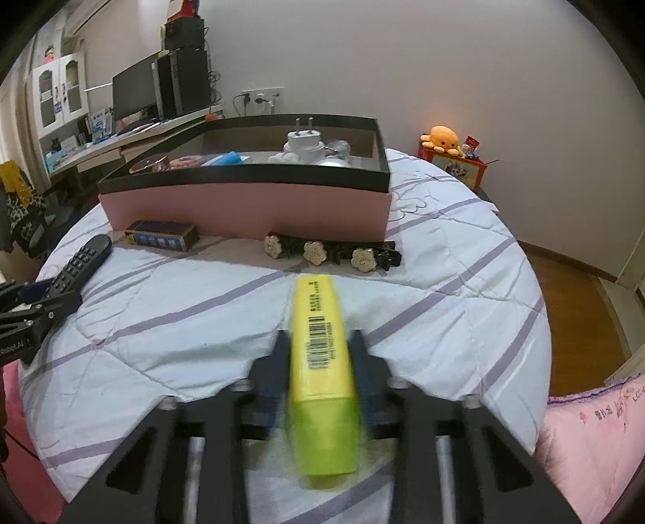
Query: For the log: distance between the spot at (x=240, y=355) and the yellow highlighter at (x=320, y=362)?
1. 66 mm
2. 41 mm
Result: 2. 41 mm
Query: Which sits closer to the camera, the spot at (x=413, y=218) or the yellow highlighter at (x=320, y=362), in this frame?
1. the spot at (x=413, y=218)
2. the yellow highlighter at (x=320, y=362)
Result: 2. the yellow highlighter at (x=320, y=362)
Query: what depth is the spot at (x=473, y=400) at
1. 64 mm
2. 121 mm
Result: 1. 64 mm
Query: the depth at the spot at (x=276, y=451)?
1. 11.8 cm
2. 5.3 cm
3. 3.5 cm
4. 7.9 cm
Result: 4. 7.9 cm
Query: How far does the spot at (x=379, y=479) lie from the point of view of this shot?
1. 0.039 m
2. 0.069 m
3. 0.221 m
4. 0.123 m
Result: 2. 0.069 m
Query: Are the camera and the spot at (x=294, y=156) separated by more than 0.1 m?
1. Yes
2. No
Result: 1. Yes
